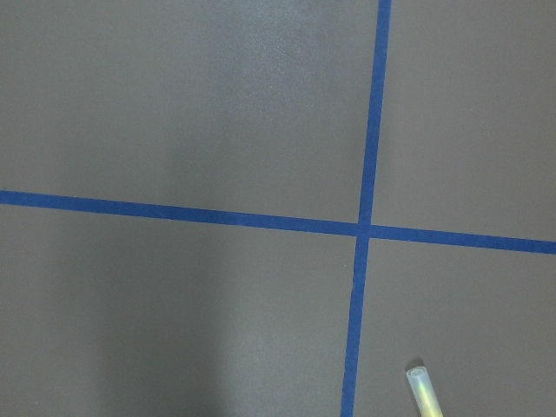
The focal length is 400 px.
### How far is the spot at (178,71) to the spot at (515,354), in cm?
Close to 34.1 cm.

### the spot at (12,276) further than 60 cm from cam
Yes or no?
no

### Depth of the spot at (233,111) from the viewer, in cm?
30.3 cm from the camera.

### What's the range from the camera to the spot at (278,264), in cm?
Maybe 30.5 cm.

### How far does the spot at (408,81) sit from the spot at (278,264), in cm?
That's roughly 17.4 cm.

